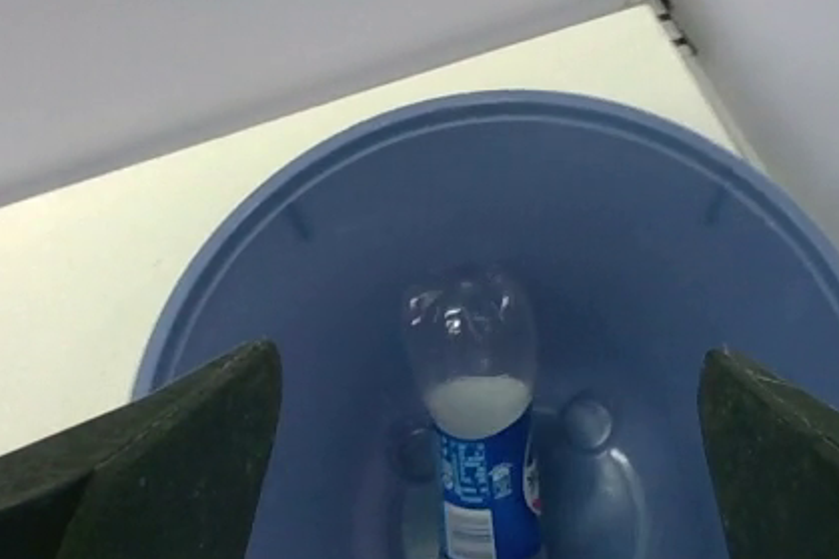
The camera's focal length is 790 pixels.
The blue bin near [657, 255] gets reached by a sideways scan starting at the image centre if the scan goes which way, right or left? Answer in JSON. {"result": "right"}
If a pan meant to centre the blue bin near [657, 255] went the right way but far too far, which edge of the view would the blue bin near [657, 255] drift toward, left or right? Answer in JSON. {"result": "left"}
